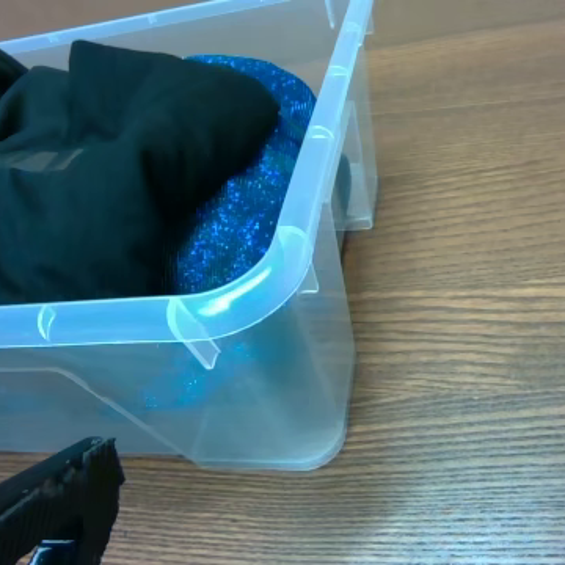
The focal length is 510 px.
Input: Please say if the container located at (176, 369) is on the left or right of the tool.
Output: Should be left.
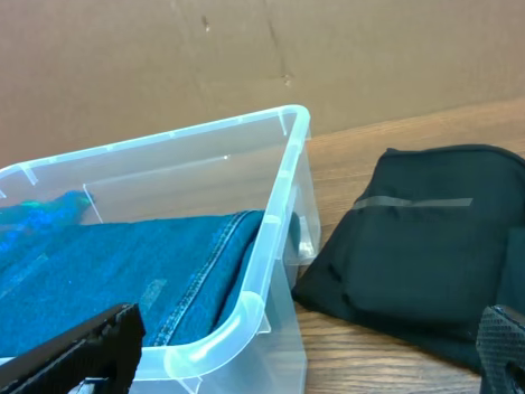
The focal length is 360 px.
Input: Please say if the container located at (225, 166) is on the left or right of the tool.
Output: Should be left.
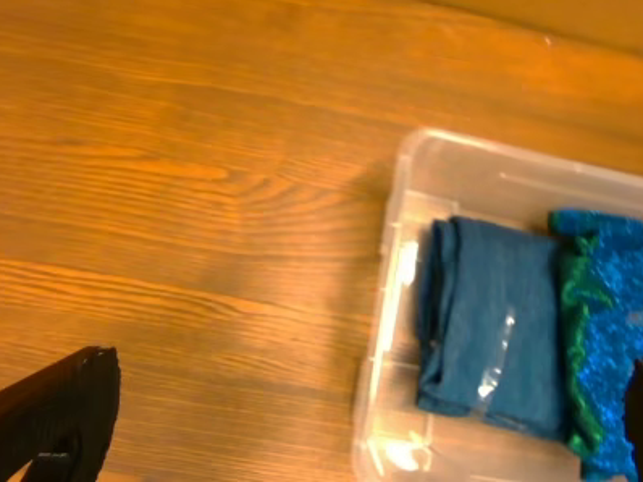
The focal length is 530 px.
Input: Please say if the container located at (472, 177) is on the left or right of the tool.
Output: Should be right.
